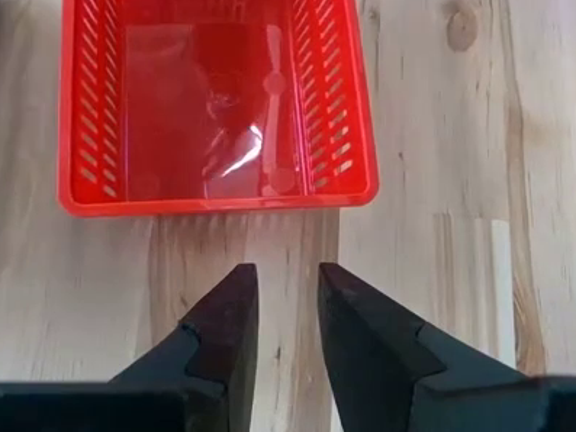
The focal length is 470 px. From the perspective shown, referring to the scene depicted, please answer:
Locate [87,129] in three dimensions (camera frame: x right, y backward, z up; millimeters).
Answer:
(-78, -176, 34)

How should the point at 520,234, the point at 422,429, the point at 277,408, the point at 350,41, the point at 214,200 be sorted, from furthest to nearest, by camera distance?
the point at 520,234 > the point at 277,408 > the point at 350,41 > the point at 214,200 > the point at 422,429

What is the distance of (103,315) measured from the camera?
0.655 ft

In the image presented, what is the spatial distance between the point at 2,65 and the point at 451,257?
238 mm

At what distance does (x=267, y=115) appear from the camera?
0.233m

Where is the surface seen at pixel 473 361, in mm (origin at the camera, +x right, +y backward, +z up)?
(25, -66, -20)

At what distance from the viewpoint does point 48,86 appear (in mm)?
218

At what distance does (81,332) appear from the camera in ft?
0.645

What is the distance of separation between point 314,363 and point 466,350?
15.0cm

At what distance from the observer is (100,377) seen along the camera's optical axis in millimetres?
194

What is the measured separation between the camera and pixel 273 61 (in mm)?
240

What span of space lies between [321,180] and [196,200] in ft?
0.236

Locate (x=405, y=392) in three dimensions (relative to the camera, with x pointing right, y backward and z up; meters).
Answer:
(0.015, -0.063, -0.023)

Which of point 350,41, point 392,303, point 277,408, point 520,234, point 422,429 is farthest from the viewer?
point 520,234

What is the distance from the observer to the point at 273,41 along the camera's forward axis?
24.2 cm

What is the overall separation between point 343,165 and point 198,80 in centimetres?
9.1

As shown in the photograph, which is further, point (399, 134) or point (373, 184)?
point (399, 134)

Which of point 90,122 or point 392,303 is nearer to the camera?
point 392,303

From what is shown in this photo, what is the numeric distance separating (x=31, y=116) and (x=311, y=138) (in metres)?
0.134

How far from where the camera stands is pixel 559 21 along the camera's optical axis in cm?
27.7

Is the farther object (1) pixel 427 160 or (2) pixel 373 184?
(1) pixel 427 160

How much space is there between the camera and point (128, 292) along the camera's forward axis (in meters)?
0.204

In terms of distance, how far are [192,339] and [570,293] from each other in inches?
9.10
